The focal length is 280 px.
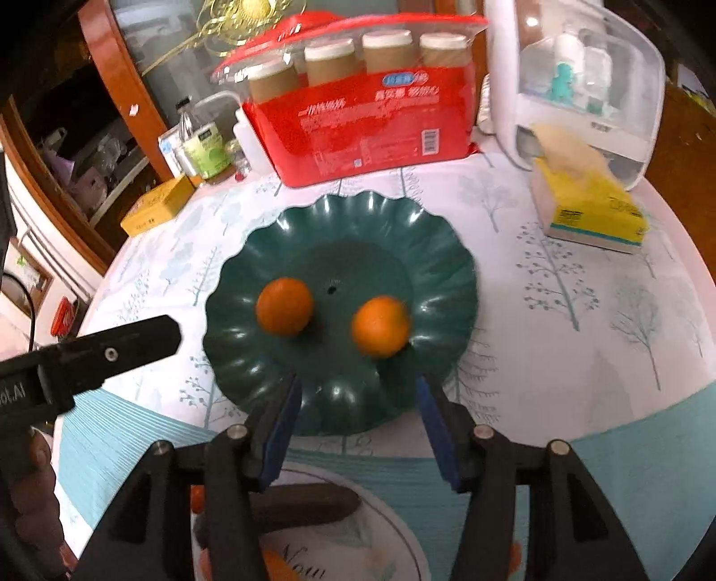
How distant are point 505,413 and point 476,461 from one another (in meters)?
0.123

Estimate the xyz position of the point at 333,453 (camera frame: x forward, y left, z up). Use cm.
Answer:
(17.5, 1.8, -10.5)

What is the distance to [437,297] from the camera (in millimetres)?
214

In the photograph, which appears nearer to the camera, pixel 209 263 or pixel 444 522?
pixel 444 522

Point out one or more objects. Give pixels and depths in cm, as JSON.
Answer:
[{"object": "dark green scalloped plate", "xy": [430, 242], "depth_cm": 23.9}]

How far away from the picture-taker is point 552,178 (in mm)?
210

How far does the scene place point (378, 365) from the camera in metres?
0.199

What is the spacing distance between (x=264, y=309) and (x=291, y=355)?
0.046m

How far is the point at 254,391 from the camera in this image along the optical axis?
0.196m

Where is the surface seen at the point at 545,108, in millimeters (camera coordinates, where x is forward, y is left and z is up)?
(196, -217, 232)

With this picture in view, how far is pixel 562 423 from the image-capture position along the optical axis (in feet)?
0.483

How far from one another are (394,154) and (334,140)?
84 millimetres

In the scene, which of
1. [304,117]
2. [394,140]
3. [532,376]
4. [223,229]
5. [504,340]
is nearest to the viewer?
[532,376]

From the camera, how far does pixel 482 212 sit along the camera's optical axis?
0.887 feet

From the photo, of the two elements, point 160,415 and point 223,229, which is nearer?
point 160,415

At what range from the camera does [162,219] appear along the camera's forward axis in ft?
1.404

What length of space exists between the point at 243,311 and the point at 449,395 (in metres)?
0.198

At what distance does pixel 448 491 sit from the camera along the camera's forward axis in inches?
5.73
